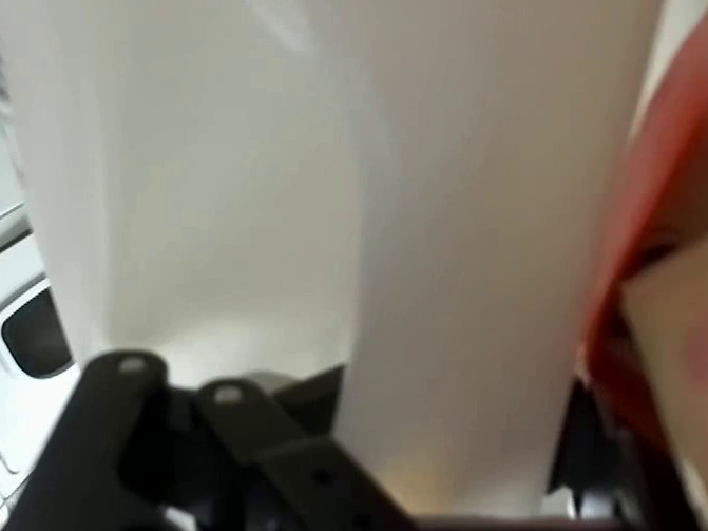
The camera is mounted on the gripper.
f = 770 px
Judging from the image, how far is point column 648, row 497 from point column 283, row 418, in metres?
0.048 m
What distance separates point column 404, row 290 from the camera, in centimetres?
13.5 cm
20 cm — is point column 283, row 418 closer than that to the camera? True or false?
true
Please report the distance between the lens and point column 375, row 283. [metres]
0.137 m
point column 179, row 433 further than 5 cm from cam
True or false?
true
